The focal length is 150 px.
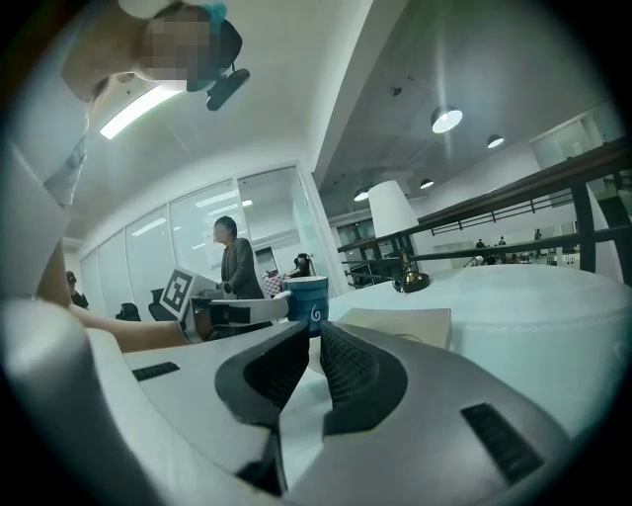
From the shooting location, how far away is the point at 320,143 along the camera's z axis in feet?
4.861

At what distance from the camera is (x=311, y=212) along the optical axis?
1942 millimetres

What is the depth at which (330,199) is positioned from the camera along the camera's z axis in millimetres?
4447

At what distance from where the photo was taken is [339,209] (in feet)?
14.805

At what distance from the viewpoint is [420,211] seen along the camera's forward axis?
4.739 metres

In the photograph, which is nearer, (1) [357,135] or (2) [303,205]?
(2) [303,205]

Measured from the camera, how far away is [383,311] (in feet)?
0.994

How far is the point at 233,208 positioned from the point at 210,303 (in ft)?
6.427

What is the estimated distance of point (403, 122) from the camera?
7.437 ft

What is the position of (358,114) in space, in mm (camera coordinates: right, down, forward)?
(772, -2443, 2062)

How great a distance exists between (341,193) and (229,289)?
15.257 ft

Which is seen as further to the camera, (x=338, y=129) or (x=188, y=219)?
(x=188, y=219)

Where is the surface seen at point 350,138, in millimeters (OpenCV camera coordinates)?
(730, -2383, 2705)

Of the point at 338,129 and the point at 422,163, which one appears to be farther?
the point at 422,163

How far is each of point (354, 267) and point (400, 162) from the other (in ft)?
11.710

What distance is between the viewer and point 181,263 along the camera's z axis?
1.570 m

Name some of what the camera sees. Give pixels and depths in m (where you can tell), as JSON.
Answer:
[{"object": "tray", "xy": [400, 327], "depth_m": 0.225}, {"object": "cup", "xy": [307, 300]}]

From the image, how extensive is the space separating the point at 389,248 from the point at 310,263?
309.7cm
